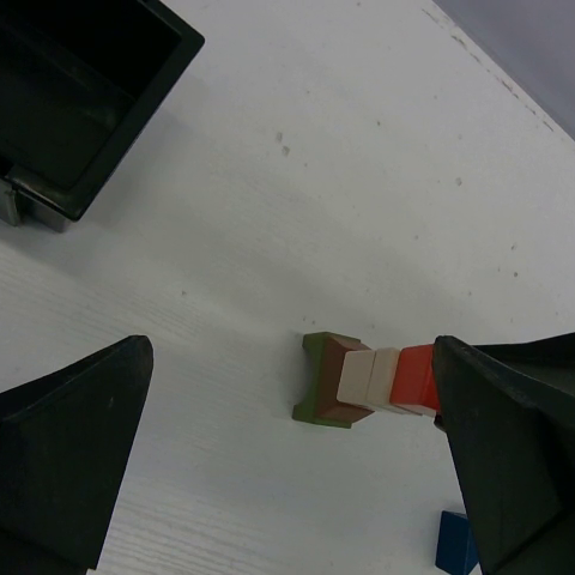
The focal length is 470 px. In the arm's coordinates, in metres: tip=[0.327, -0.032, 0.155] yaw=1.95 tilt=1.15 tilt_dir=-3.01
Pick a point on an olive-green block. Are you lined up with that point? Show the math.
Olive-green block: pixel (310, 406)
Going straight down, the gripper lands at: (173, 386)
Gap right in the image: about 0.083 m
Gap up in the image: about -0.011 m
Image right, in the arm's axes = (cos(yaw), sin(yaw)) = (cos(1.95), sin(1.95)) = (-0.370, 0.929)
Image up, in the arm's axes = (-sin(yaw), cos(yaw)) = (-0.929, -0.370)
Move = gap right * image right + gap up * image up = 0.083 * (-0.370, 0.929) + (-0.011) * (-0.929, -0.370) = (-0.020, 0.081) m
New position = tip + move = (0.327, -0.032) + (-0.020, 0.081) = (0.307, 0.049) m
Distance to move = sqrt((-0.020)^2 + 0.081^2) = 0.083 m
Lined up (within 0.02 m)? 0.083 >= 0.02, so no
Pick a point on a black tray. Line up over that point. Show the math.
Black tray: pixel (102, 156)
Going straight down, the gripper lands at: (173, 386)
Gap right in the image: about -0.058 m
Gap up in the image: about 0.096 m
Image right, in the arm's axes = (cos(yaw), sin(yaw)) = (cos(1.95), sin(1.95)) = (-0.370, 0.929)
Image up, in the arm's axes = (-sin(yaw), cos(yaw)) = (-0.929, -0.370)
Move = gap right * image right + gap up * image up = -0.058 * (-0.370, 0.929) + 0.096 * (-0.929, -0.370) = (-0.068, -0.089) m
New position = tip + move = (0.327, -0.032) + (-0.068, -0.089) = (0.259, -0.121) m
Distance to move = sqrt((-0.068)^2 + (-0.089)^2) = 0.112 m
Lined up to begin with (within 0.02 m)? 0.112 >= 0.02, so no
